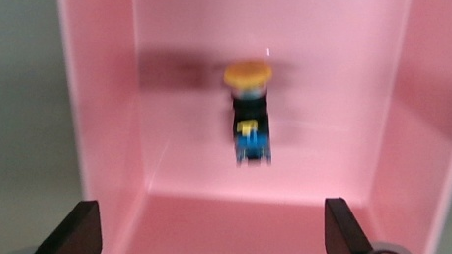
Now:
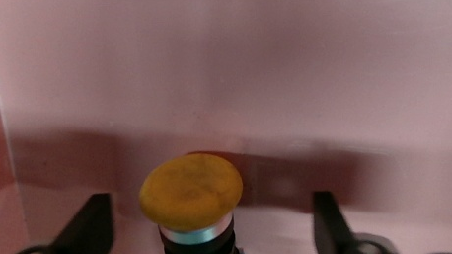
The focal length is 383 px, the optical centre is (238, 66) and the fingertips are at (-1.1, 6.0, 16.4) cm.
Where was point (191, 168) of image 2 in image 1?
[246, 64]
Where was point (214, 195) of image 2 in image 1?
[259, 73]
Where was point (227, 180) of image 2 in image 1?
[264, 68]
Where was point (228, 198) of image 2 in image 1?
[265, 78]
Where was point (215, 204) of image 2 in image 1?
[260, 77]
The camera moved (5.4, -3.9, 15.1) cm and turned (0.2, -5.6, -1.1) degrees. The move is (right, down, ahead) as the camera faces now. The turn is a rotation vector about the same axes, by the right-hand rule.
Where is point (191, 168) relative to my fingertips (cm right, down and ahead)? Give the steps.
In image 1: (246, 64)
Lens distortion: small
With the camera's turn undone = (246, 64) rotated by (-0.2, 5.6, 1.1) degrees = (284, 66)
Parallax in y = 66 - 168 = -102 px
Pixels from centre = 66 - 66 = 0 px
Depth = (focal length × move down - pixels from centre × move ahead) / parallax = (383 × (-3.9) - 0 × 15.1) / (-102) = (-1493.7 - 0) / (-102) = -1493.7 / (-102) = 14.6 cm
Right of the camera = (x - centre x) × depth / focal length = (191 - 238) × 14.6 / 383 = -1.8 cm
Down from the camera = (y - centre y) × depth / focal length = (168 - 66) × 14.6 / 383 = 3.9 cm
From the fingertips = (right, down, depth) - fingertips = (-1.8, 3.9, 14.6) - (-1.1, 6.0, 16.4) = (-0.7, -2.1, -1.8) cm
If I closed now, would that point be between the fingertips? no
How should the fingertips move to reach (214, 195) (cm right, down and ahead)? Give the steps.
In image 1: (259, 73)
Lens distortion: small
With the camera's turn undone = (259, 73) rotated by (-0.2, 5.6, 1.1) degrees = (297, 75)
Parallax in y = 75 - 195 = -120 px
Pixels from centre = 75 - 66 = 9 px
Depth = (focal length × move down - pixels from centre × move ahead) / parallax = (383 × (-3.9) - 9 × 15.1) / (-120) = (-1493.7 - 135.9) / (-120) = -1629.6 / (-120) = 13.6 cm
Right of the camera = (x - centre x) × depth / focal length = (214 - 238) × 13.6 / 383 = -0.9 cm
Down from the camera = (y - centre y) × depth / focal length = (195 - 66) × 13.6 / 383 = 4.6 cm
From the fingertips = (right, down, depth) - fingertips = (-0.9, 4.6, 13.6) - (-1.1, 6.0, 16.4) = (0.2, -1.4, -2.8) cm
If I closed now, would that point be between the fingertips? maybe
